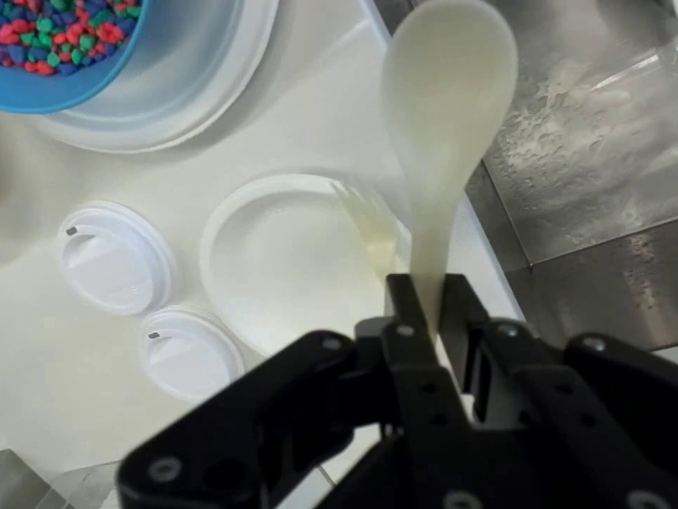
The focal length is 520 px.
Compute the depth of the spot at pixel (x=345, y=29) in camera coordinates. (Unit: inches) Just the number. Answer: 10.1
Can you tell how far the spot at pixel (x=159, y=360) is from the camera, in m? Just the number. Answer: 0.388
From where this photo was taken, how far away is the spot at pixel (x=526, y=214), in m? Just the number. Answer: 0.460
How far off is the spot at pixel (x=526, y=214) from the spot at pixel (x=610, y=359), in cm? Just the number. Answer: 36.5
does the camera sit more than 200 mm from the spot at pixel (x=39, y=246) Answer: Yes.
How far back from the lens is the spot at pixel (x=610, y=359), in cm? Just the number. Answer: 11.5
